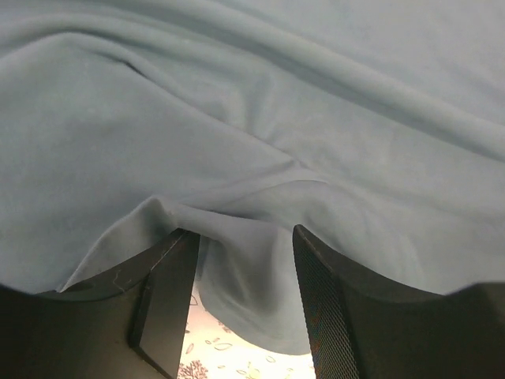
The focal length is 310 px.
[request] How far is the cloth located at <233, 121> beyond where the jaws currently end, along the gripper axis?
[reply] roughly 67 mm
